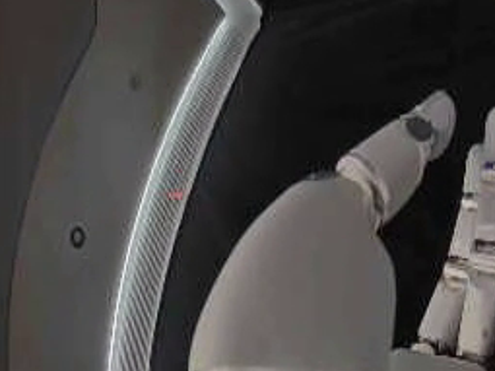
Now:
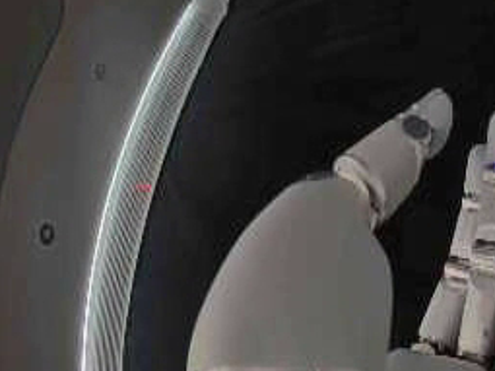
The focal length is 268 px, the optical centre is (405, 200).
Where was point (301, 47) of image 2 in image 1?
[337, 69]
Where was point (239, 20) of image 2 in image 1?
[272, 37]
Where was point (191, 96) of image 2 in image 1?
[222, 110]
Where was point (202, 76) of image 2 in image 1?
[234, 91]
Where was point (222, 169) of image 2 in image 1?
[256, 187]
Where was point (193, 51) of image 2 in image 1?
[224, 65]
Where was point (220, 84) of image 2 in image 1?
[253, 100]
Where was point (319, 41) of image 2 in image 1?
[355, 64]
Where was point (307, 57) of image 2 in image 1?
[343, 79]
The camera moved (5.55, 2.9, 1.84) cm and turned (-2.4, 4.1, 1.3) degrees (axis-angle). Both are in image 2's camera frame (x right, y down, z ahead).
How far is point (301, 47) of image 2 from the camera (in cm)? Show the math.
In image 1: (337, 69)
Lens distortion: too large to triangulate
Estimated depth ≈ 94.5 cm
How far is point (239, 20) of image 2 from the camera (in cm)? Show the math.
In image 1: (272, 37)
Lens distortion: too large to triangulate
Estimated depth ≈ 121.3 cm
